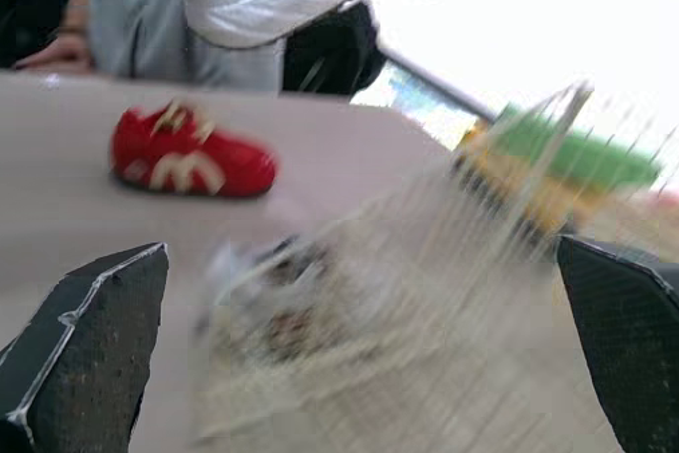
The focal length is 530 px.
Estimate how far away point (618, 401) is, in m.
0.081
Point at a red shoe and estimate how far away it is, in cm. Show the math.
Location: (169, 150)
Edge pixels: (111, 141), (273, 157)
Size in the image = sqrt((273 - 111)^2 + (157 - 141)^2) = 163 px
True size ≈ 14.7 cm
Distance from the camera = focal length * true size / size in the image = 530 * 14.7 / 163 = 47.8 cm
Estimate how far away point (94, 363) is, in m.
0.071
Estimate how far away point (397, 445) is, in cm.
33.0
